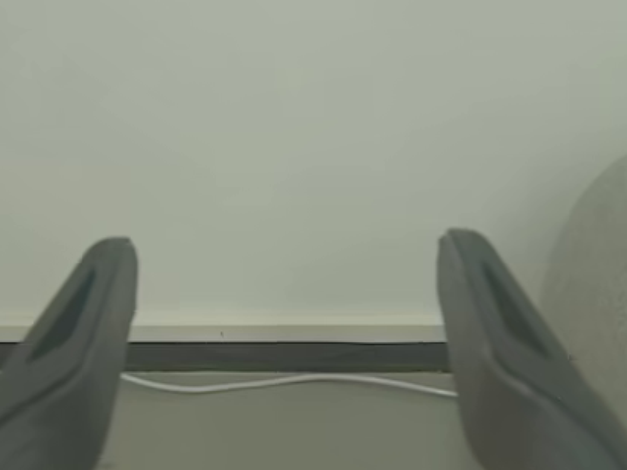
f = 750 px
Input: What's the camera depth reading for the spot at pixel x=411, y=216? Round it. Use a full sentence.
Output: The distance from the camera to the spot at pixel x=411, y=216 is 73 cm.
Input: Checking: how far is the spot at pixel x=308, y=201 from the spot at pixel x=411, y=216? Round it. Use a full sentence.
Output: Measured point to point, the spot at pixel x=308, y=201 and the spot at pixel x=411, y=216 are 10 cm apart.
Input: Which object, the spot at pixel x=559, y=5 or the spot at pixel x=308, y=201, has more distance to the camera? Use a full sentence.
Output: Comparing the spot at pixel x=308, y=201 and the spot at pixel x=559, y=5, the more distant object is the spot at pixel x=308, y=201.
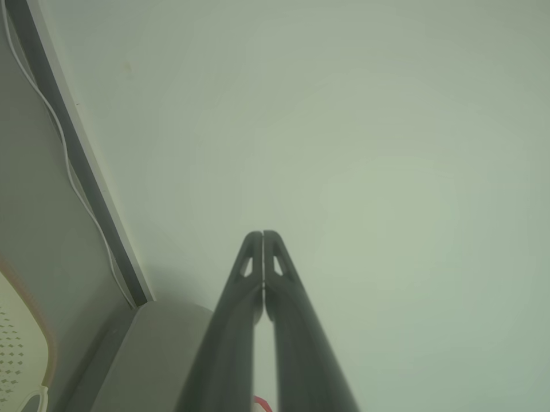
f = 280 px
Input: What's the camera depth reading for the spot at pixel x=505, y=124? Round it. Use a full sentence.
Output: The distance from the camera to the spot at pixel x=505, y=124 is 62 cm.
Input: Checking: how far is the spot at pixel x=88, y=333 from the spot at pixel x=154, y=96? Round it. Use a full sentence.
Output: Measured point to point, the spot at pixel x=88, y=333 and the spot at pixel x=154, y=96 are 62 cm apart.
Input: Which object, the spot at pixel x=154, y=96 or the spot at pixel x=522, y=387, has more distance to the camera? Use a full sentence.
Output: Comparing the spot at pixel x=522, y=387 and the spot at pixel x=154, y=96, the more distant object is the spot at pixel x=522, y=387.
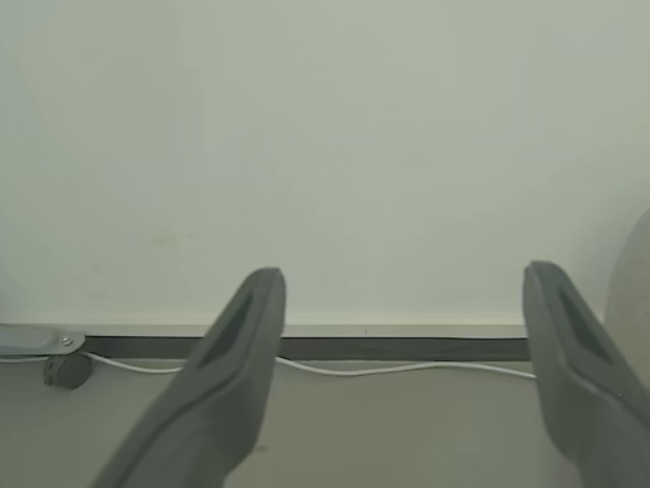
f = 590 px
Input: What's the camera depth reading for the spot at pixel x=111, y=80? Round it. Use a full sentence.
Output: The distance from the camera to the spot at pixel x=111, y=80 is 75 cm.
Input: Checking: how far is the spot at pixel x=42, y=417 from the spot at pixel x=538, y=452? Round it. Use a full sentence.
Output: Measured point to point, the spot at pixel x=42, y=417 and the spot at pixel x=538, y=452 are 72 cm apart.
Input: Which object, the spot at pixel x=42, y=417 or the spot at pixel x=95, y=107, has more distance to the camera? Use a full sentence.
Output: Comparing the spot at pixel x=95, y=107 and the spot at pixel x=42, y=417, the more distant object is the spot at pixel x=42, y=417.
